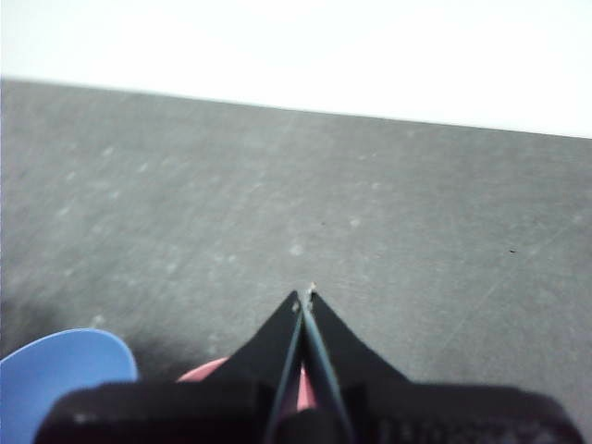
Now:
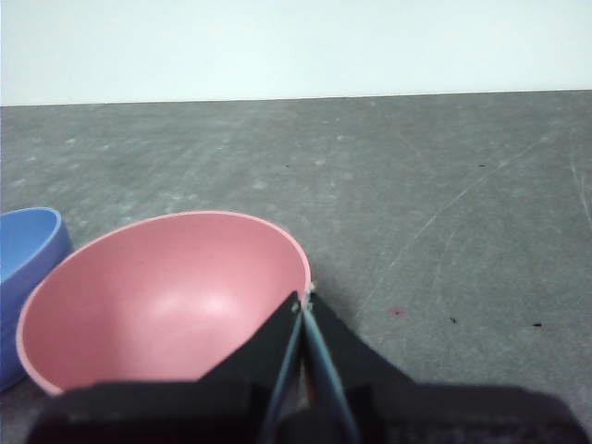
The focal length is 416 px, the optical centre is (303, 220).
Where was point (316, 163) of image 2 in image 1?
[352, 223]
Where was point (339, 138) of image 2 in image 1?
[374, 186]
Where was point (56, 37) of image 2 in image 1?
[87, 22]
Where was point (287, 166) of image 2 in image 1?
[323, 225]
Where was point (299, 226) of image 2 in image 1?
hidden
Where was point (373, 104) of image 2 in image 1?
[410, 133]
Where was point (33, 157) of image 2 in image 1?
[73, 174]
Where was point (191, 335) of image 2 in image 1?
out of view
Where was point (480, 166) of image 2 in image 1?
[511, 253]
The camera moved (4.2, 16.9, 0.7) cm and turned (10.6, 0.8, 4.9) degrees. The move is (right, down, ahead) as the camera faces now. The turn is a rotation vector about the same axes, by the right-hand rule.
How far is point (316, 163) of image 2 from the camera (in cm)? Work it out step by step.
Same point in image 1: (352, 223)
Lens distortion: small
Corrected for the turn = (352, 223) rotated by (-10.6, -0.8, -4.9) degrees = (350, 297)
Disparity in y = 297 - 163 = 134 px
Pixels from centre = 297 - 220 = 77 px
Depth = (focal length · move down - pixels from centre · move ahead) / disparity = (416 · 16.9 - 77 · 0.7) / 134 = (7030.4 - 53.9) / 134 = 6976.5 / 134 = 52.1 cm
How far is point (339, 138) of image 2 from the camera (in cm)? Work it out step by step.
Same point in image 1: (374, 186)
Lens distortion: small
Corrected for the turn = (374, 186) rotated by (-10.6, -0.8, -4.9) degrees = (368, 257)
Disparity in y = 257 - 138 = 119 px
Pixels from centre = 257 - 220 = 37 px
Depth = (focal length · move down - pixels from centre · move ahead) / disparity = (416 · 16.9 - 37 · 0.7) / 119 = (7030.4 - 25.9) / 119 = 7004.5 / 119 = 58.9 cm
